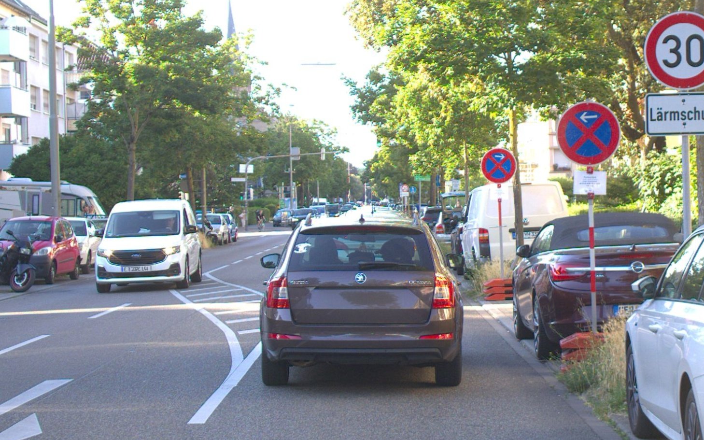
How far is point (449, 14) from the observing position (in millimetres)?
33703

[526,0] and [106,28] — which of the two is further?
[106,28]

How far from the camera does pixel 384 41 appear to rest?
1381 inches

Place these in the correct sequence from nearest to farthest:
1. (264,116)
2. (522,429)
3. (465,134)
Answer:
(522,429) < (465,134) < (264,116)

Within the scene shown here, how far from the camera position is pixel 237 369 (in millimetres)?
16067

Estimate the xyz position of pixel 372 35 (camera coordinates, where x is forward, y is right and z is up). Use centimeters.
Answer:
(3804, 47, 421)

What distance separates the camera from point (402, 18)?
3442 cm

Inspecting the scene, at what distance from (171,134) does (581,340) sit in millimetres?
42727

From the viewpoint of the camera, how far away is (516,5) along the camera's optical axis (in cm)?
2752

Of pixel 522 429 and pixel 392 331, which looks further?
pixel 392 331

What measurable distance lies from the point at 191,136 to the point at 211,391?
43.5 m

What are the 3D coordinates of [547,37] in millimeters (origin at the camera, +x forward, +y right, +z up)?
(27590, 3276, 3034)

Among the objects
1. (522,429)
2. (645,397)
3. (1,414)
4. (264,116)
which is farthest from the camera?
(264,116)

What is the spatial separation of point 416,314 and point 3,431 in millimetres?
3448

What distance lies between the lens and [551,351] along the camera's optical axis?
16496 millimetres

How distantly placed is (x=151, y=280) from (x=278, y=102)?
1436 inches

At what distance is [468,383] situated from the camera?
13928 mm

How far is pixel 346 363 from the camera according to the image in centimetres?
1324

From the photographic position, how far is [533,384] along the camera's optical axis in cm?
1469

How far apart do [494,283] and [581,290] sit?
12.8m

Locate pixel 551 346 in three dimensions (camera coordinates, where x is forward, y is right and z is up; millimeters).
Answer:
(16532, 2001, -1253)

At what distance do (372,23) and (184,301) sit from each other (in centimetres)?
972

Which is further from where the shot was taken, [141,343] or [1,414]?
[141,343]
